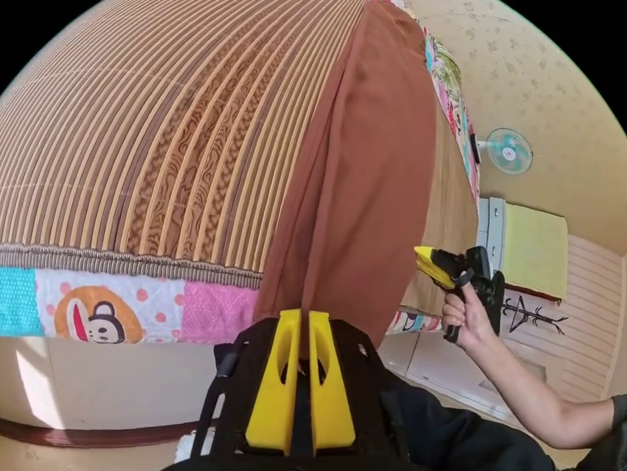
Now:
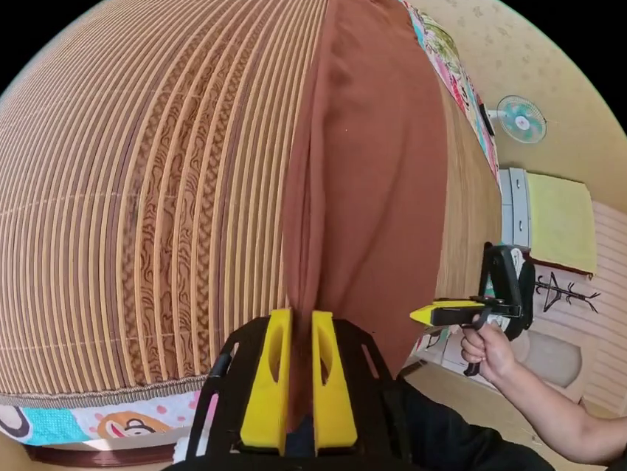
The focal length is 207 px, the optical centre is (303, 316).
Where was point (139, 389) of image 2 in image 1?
[127, 258]
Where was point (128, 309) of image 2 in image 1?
[152, 170]
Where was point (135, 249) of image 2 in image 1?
[179, 126]
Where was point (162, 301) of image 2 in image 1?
[187, 174]
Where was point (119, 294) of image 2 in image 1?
[150, 155]
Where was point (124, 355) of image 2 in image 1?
[127, 213]
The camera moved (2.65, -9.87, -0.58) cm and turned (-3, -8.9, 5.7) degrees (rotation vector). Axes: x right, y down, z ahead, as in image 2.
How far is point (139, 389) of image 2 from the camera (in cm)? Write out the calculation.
Same point in image 1: (127, 258)
Lens distortion: too large to triangulate
Estimated depth ~ 13.7 cm
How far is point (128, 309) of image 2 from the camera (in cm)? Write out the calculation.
Same point in image 1: (152, 170)
Lens distortion: too large to triangulate
Estimated depth ~ 12.4 cm
